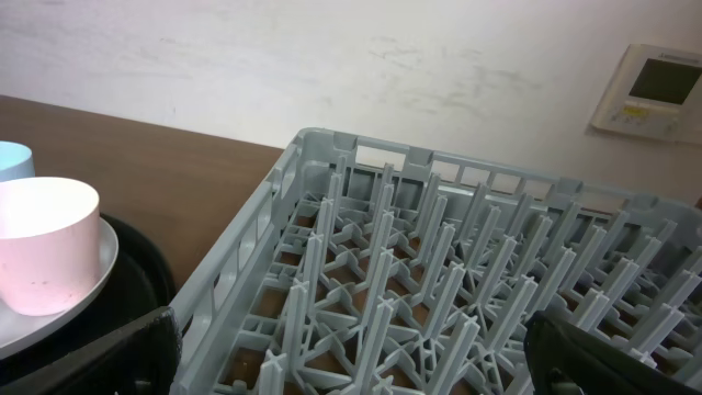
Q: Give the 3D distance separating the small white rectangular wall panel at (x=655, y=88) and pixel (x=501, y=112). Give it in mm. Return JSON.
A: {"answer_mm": 212}
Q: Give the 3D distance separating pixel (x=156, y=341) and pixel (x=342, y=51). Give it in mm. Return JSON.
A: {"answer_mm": 531}
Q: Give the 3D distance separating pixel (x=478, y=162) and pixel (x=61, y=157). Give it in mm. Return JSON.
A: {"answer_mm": 556}
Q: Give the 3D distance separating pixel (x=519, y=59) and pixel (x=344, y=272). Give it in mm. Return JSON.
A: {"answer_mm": 416}
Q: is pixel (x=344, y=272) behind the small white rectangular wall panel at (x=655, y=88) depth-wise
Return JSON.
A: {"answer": false}
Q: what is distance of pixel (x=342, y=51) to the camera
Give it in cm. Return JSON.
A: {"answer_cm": 54.7}
